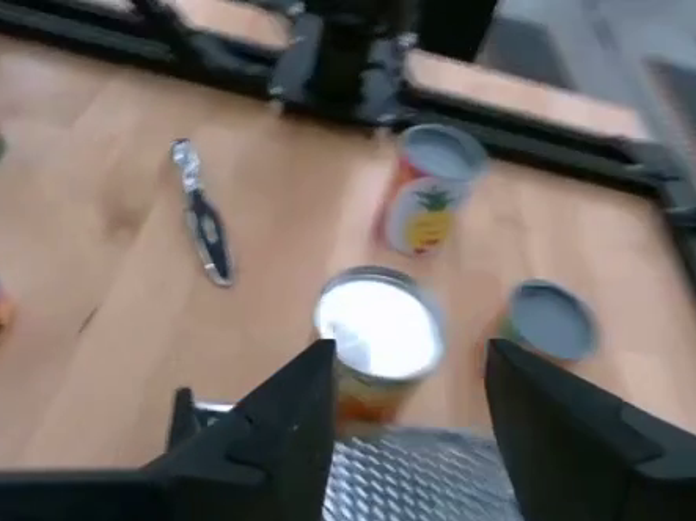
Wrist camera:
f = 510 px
If the image were flipped so that left becomes right, which side of the pineapple can at (x=426, y=189) would the blue-topped can at (x=552, y=320) be on, left or right?
left
If the image were spun a whole turn in its own plane, would the pineapple can at (x=426, y=189) lie to the left or right of the blue-topped can at (x=552, y=320)?
left
In standard image coordinates, where y grows downward, which of the blue-topped can at (x=552, y=320) or the pineapple can at (x=426, y=189) has the smaller y value?
the pineapple can
